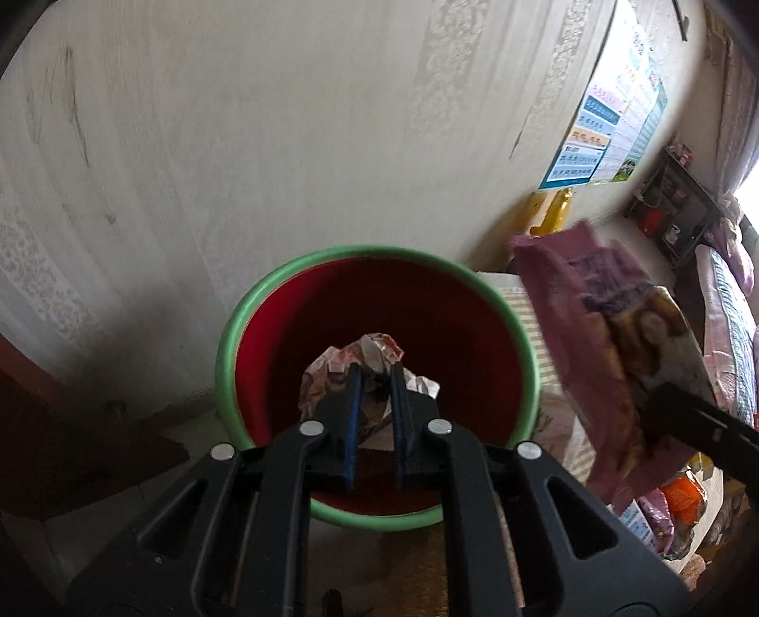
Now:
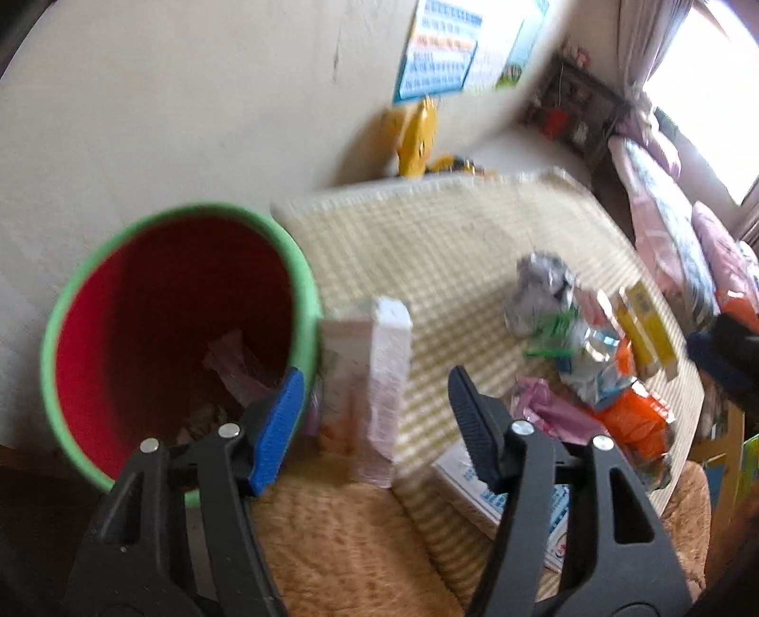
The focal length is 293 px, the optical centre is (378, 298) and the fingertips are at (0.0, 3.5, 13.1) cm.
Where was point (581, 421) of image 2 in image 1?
[653, 489]
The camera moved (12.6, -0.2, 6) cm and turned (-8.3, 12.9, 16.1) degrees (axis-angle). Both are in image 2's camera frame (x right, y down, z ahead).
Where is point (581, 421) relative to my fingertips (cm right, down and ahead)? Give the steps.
Same point in image 1: (653, 489)
Lens distortion: too large to triangulate
Estimated depth ≈ 16.1 cm
Right of the camera ≈ 14.9 cm
Down from the camera ≈ 9.0 cm
Offset = (right, down, depth) - fingertips = (14.9, 9.0, 16.1) - (0.0, 3.5, 13.1) = (14.9, 5.5, 3.0) cm
Between the fingers? no
